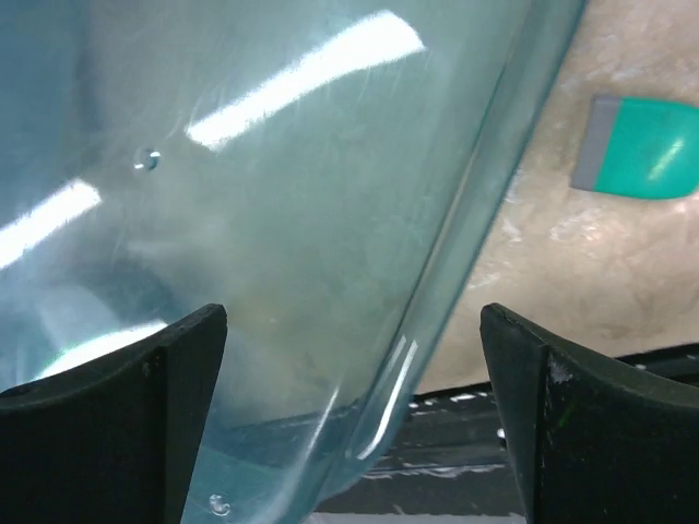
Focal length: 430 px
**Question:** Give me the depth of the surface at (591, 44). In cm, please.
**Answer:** About 19.5 centimetres.

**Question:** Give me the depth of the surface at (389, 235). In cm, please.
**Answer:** About 28.3 centimetres.

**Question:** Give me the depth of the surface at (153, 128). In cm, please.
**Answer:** About 33.1 centimetres.

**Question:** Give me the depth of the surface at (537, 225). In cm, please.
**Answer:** About 24.0 centimetres.

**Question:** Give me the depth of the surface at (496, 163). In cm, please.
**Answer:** About 23.5 centimetres.

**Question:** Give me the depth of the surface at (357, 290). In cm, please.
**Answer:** About 31.4 centimetres.

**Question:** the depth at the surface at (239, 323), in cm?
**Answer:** About 38.4 centimetres.

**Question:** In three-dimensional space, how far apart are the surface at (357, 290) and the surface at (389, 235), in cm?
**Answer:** About 5.3 centimetres.

